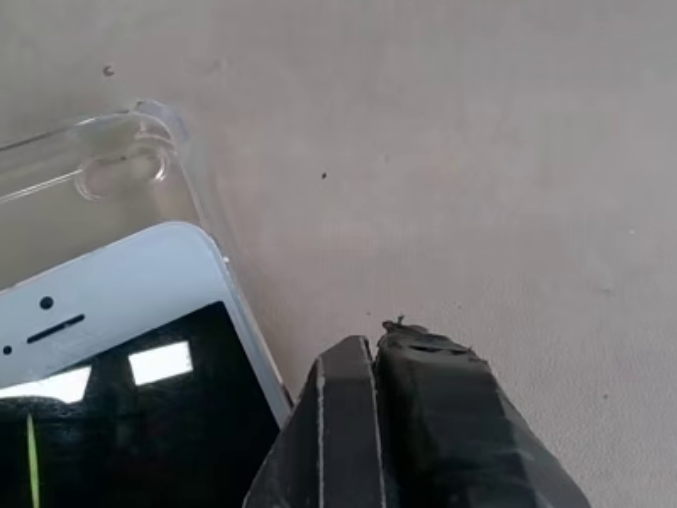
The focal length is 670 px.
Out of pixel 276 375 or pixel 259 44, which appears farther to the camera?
pixel 259 44

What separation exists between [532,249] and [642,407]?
3.3cm

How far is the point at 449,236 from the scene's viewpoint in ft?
0.41

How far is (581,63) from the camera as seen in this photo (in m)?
0.14

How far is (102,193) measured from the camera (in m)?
0.13

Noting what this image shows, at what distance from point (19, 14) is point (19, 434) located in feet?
0.30

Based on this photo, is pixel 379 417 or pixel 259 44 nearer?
pixel 379 417

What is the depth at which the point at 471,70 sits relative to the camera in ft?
0.46

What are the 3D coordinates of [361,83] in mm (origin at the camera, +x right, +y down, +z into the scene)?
(4, -34, 137)

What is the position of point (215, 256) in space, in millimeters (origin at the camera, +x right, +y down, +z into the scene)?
(-20, 0, 110)

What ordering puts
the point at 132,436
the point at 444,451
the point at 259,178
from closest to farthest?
the point at 444,451 < the point at 132,436 < the point at 259,178

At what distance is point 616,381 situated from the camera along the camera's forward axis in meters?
0.12

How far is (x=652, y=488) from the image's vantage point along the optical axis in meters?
0.11

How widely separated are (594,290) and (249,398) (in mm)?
64

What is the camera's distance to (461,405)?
0.225 feet

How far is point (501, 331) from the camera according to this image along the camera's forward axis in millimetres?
118

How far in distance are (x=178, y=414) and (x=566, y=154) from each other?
0.09 m

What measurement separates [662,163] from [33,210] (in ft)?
0.40

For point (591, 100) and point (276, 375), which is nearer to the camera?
point (276, 375)

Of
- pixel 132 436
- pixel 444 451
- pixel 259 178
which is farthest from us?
pixel 259 178

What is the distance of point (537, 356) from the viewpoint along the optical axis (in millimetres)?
116

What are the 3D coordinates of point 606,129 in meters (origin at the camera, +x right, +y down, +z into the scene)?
(0.052, -0.024, 0.134)
